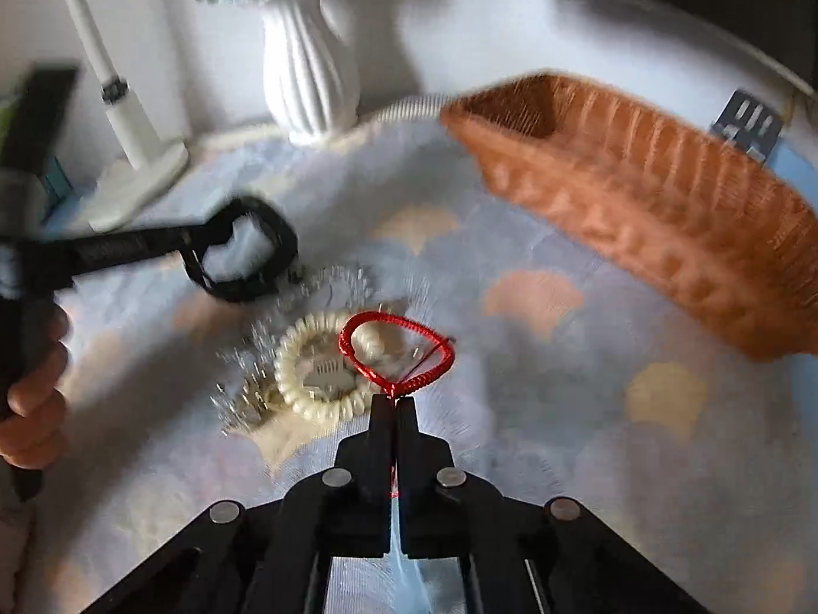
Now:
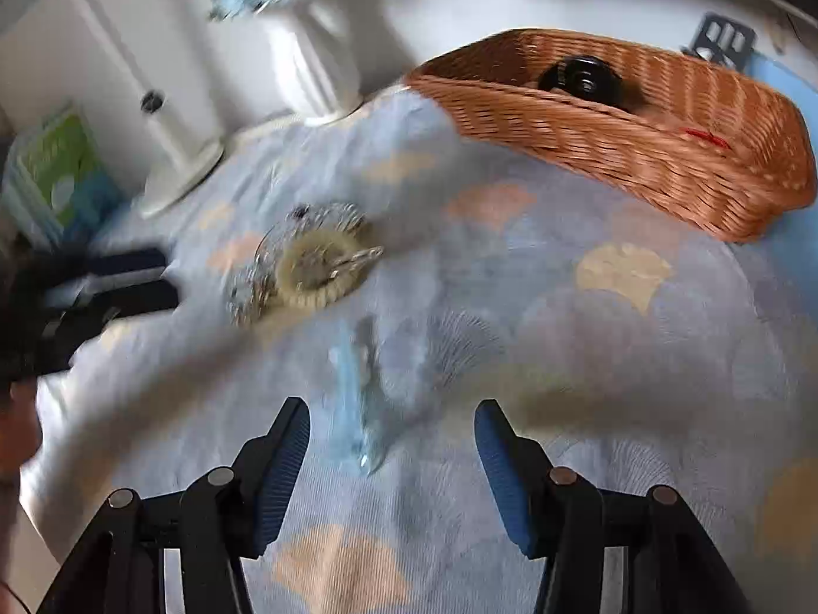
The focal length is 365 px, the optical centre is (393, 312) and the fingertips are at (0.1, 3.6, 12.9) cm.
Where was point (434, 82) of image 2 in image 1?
[475, 129]
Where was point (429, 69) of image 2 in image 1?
[467, 110]
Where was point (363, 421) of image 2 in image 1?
[418, 578]
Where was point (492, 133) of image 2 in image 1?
[526, 199]
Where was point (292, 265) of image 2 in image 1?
[295, 355]
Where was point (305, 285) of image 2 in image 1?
[321, 392]
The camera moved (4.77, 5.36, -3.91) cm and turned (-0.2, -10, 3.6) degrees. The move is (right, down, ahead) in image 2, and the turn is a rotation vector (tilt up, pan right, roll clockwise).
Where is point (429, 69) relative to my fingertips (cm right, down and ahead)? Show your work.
Same point in image 1: (467, 110)
Lens distortion: large, but it has little effect on this depth
Without the rotation = (467, 110) rotated by (0.2, 10, -3.6) degrees = (523, 92)
Disparity in x = 523 - 429 = 94 px
Pixels from centre = 523 - 393 = 130 px
Depth = (focal length · move right - pixels from centre · move ahead) / disparity = (365 · 4.77 - 130 · (-3.91)) / 94 = (1741.05 - (-508.3)) / 94 = 2249.35 / 94 = 23.9 cm
Right of the camera ≈ 2.9 cm
Down from the camera ≈ -19.1 cm
From the fingertips = (right, down, depth) - fingertips = (2.9, -19.1, 23.9) - (0.1, 3.6, 12.9) = (2.8, -22.7, 11.0) cm
Would the fingertips close on that exact spot? no
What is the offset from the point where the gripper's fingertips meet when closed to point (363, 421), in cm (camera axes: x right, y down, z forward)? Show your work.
Same point in image 1: (418, 578)
Lens distortion: too large to triangulate
Estimated depth ≈ 14.9 cm
Right of the camera ≈ -1.3 cm
Down from the camera ≈ 4.6 cm
From the fingertips = (right, down, depth) - fingertips = (-1.3, 4.6, 14.9) - (0.1, 3.6, 12.9) = (-1.4, 1.0, 2.0) cm
Would the fingertips close on that exact spot? no
